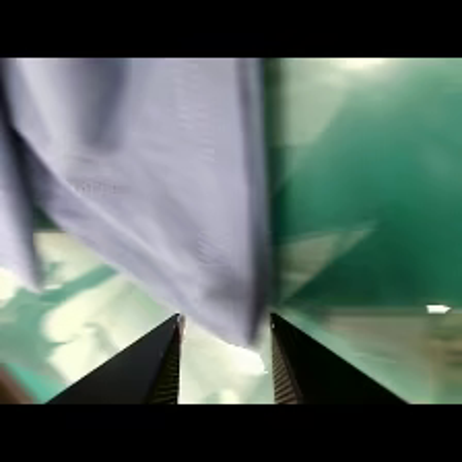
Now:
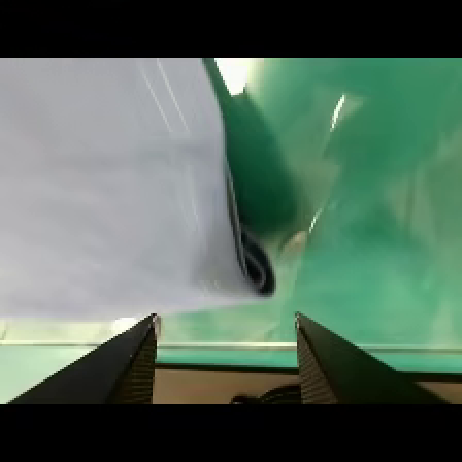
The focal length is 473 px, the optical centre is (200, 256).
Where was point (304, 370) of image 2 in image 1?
on the gripper
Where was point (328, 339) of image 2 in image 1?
on the gripper
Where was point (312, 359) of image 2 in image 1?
on the gripper
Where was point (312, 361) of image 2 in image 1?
on the gripper
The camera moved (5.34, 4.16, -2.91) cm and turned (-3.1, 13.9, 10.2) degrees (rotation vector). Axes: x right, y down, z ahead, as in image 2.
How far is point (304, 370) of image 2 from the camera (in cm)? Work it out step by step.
Match in image 1: it moves with the camera, so can't triangulate
Depth by eye ≈ 15.2 cm
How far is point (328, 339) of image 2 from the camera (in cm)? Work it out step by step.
Match in image 1: it moves with the camera, so can't triangulate
Depth by eye ≈ 14.0 cm
